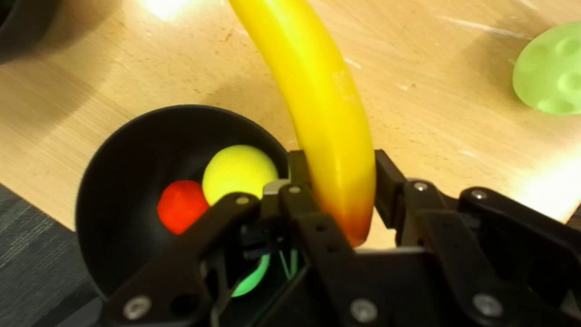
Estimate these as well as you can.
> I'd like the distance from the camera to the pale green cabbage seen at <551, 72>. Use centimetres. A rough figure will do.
About 24 cm from the camera.
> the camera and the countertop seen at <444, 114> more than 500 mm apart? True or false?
False.
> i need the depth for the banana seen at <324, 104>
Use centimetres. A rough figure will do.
The depth is 14 cm.
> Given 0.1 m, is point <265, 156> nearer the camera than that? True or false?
False.
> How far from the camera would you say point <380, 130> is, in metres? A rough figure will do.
Approximately 0.29 m.
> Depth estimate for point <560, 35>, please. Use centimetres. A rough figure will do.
Maybe 23 cm.
